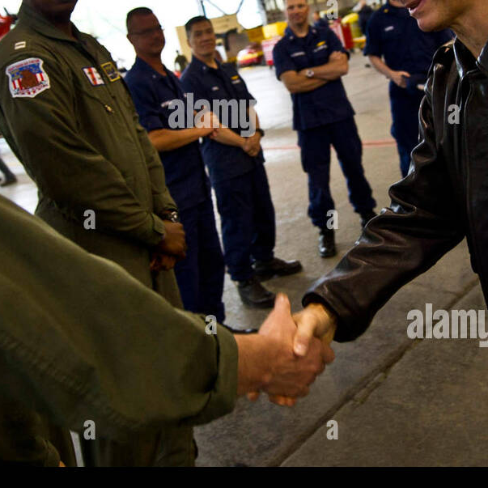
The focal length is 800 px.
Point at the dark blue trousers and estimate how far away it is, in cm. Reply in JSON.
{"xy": [201, 262], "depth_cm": 410.2}
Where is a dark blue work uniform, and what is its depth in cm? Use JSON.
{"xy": [184, 189], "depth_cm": 427.1}
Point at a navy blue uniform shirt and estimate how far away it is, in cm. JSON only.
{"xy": [166, 117], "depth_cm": 447.6}
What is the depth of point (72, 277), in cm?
157.2
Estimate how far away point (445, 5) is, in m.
2.20
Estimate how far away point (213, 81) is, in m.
5.09
